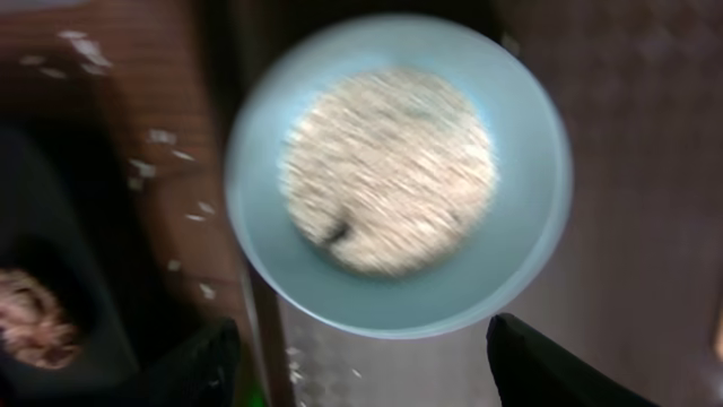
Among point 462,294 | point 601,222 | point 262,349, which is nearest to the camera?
point 462,294

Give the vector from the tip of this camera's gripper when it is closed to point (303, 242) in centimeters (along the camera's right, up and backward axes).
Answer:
(-2.7, 1.6, -7.3)

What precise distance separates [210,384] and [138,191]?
135mm

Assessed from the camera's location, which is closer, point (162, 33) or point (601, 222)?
point (162, 33)

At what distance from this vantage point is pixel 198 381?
0.247 feet

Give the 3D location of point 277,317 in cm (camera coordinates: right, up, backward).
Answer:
(-4.9, -6.4, -20.7)

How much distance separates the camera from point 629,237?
18.9cm

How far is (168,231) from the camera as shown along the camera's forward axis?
0.189 meters

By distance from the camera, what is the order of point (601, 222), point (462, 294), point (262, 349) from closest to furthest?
point (462, 294)
point (601, 222)
point (262, 349)

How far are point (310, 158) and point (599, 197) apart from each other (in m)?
0.143

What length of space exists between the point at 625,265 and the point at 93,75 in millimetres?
279

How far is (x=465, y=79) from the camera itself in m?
0.153

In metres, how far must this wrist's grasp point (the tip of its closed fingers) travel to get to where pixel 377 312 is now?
0.071

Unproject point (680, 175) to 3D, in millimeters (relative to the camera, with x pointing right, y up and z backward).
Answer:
(155, 14, -178)

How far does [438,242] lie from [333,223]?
0.052 metres

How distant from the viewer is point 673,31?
155 mm

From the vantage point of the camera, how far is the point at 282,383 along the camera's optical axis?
224 mm

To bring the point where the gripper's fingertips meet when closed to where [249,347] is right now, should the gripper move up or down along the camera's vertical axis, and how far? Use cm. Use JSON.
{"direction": "down", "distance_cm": 5.1}

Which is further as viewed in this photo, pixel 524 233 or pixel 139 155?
pixel 139 155

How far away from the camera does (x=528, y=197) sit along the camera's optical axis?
0.154 metres

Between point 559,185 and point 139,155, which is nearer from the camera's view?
point 559,185

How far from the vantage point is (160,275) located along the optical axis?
0.199 m

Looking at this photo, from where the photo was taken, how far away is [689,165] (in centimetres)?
17.6

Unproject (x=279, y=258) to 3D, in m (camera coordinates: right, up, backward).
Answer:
(-0.035, -0.023, -0.153)

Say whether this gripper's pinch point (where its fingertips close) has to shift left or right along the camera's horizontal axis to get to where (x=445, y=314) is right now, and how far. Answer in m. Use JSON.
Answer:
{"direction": "right", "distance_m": 0.036}

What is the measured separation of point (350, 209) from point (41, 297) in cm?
16.0

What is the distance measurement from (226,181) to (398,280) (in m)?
0.097
